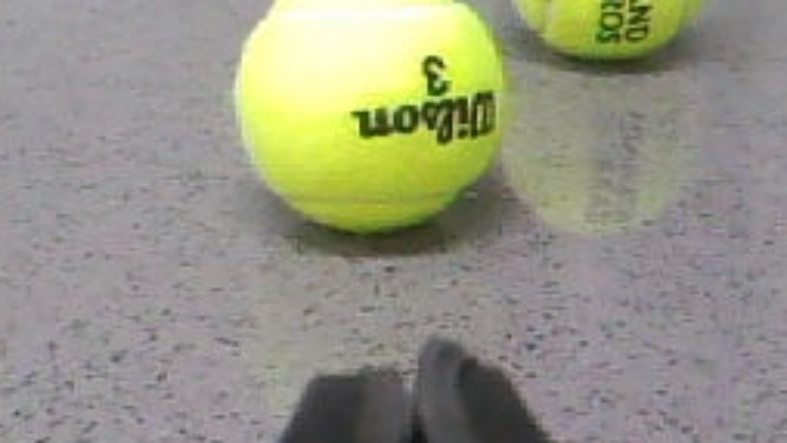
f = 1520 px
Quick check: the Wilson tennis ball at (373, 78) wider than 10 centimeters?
Nope

